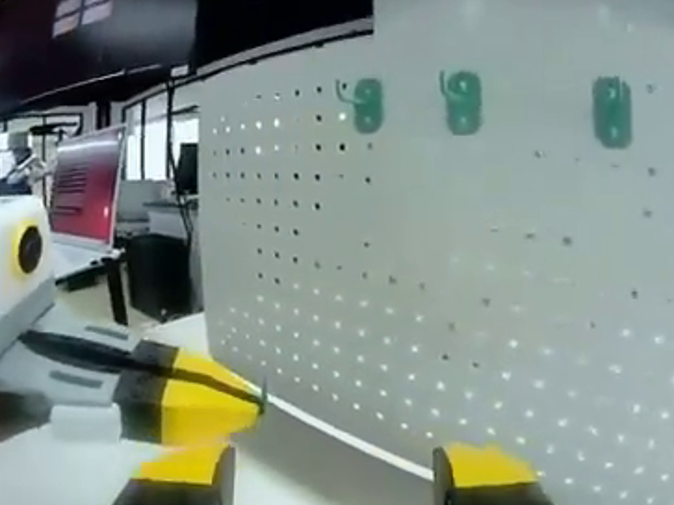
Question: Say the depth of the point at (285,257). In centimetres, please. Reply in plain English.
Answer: The distance between the lens and the point at (285,257) is 37.7 cm.

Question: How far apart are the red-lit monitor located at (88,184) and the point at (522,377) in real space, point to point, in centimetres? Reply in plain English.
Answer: The straight-line distance between the red-lit monitor located at (88,184) and the point at (522,377) is 80.8 cm.

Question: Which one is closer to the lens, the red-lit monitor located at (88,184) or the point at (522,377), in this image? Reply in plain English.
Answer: Of the two, the red-lit monitor located at (88,184) and the point at (522,377), the one nearest the camera is the point at (522,377).

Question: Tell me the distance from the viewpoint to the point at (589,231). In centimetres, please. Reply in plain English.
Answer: The point at (589,231) has a depth from the camera of 20.9 cm.

